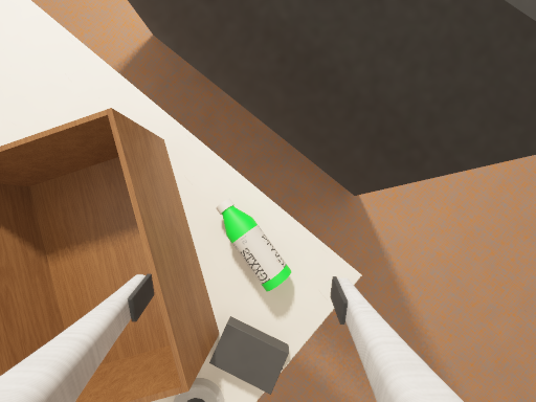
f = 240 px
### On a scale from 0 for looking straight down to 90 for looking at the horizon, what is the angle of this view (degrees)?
Roughly 5°.

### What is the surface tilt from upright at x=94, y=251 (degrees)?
Roughly 90°.

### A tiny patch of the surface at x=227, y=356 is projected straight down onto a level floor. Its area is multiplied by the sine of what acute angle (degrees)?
Roughly 90°.

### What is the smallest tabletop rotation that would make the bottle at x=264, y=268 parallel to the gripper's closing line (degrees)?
Roughly 53°.

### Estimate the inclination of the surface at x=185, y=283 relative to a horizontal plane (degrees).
Roughly 90°.

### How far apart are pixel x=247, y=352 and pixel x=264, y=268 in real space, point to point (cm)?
Roughly 15 cm.

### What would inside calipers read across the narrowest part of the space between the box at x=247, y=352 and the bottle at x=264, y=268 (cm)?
Roughly 8 cm.

